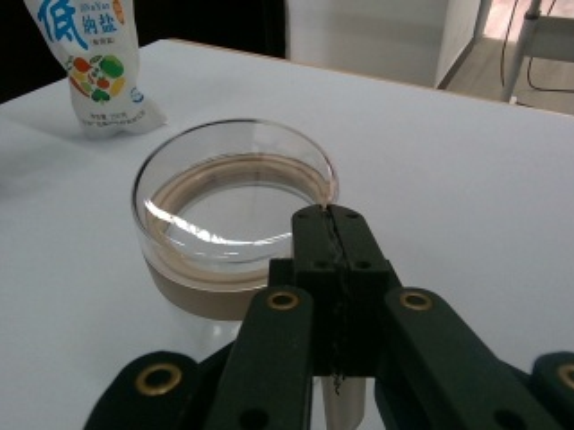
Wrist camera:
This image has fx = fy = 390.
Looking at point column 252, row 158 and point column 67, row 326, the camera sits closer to point column 252, row 158.
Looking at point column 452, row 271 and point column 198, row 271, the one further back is point column 452, row 271.
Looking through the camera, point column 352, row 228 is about 10 centimeters away.
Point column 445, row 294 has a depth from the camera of 23 centimeters.
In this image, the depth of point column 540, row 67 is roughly 201 centimeters.
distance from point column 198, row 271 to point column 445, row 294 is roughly 17 centimeters
